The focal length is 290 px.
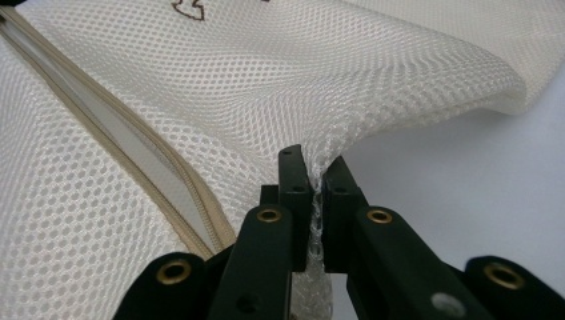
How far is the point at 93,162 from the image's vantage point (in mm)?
150

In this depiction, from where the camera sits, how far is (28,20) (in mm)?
212

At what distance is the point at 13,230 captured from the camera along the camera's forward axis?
0.132 meters

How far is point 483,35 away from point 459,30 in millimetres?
20

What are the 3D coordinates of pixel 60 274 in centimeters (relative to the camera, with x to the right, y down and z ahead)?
(-8.8, 4.6, 11.4)

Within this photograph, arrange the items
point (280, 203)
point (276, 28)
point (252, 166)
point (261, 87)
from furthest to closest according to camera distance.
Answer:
point (276, 28), point (261, 87), point (252, 166), point (280, 203)

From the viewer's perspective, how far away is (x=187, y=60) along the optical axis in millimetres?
191

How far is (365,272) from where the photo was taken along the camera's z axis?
0.066m

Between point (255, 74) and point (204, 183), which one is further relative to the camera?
point (255, 74)

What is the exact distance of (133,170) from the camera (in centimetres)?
14.8

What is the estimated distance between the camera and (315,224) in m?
0.085

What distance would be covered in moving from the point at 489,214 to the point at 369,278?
0.517 feet

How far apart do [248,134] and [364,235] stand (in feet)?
0.326

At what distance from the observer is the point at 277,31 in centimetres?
20.7

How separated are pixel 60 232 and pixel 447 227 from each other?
205 mm

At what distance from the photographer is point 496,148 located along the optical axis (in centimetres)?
19.9

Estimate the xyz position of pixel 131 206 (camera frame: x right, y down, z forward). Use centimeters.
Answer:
(-7.1, 2.2, 13.6)

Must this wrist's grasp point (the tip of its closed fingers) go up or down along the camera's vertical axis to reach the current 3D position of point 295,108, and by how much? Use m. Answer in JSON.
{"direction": "up", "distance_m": 0.032}

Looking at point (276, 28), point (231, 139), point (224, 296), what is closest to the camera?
point (224, 296)

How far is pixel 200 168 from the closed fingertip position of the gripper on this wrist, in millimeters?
46

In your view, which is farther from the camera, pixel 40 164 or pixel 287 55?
pixel 287 55

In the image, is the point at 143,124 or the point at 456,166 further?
the point at 456,166

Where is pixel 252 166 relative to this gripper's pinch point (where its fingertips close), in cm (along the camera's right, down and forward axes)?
(-2.1, -0.4, 0.8)

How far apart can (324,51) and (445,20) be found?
0.154m

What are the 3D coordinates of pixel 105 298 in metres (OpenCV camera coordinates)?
(-0.068, 0.054, 0.112)

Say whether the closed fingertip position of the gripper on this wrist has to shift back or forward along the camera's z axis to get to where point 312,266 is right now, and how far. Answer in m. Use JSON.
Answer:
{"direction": "back", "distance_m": 0.029}

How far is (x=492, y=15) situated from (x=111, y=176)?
0.333 m
